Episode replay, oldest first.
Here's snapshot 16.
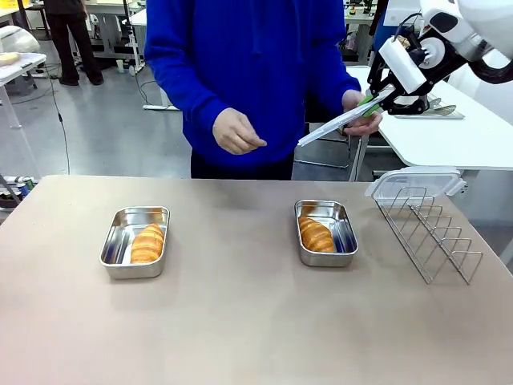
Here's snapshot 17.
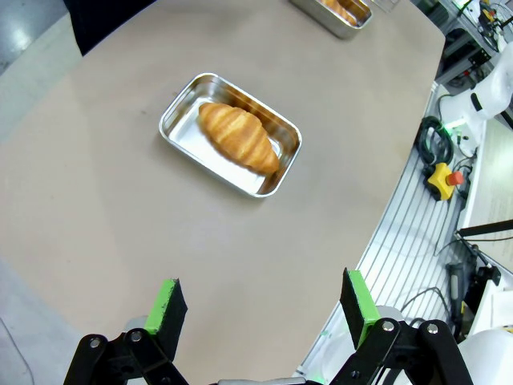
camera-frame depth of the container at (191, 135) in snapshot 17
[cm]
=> 42.7
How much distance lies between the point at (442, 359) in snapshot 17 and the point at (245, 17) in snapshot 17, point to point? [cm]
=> 61.3
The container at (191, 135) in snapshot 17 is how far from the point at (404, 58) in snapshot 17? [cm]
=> 58.9
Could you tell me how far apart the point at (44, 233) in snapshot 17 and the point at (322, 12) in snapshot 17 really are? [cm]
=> 65.9
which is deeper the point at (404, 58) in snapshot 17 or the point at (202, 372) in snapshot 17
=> point at (404, 58) in snapshot 17
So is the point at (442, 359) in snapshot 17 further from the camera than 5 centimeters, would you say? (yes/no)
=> Yes.
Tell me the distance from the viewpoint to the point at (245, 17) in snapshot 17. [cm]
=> 49.8
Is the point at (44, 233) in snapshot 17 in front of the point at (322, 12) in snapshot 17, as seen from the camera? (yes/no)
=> Yes.
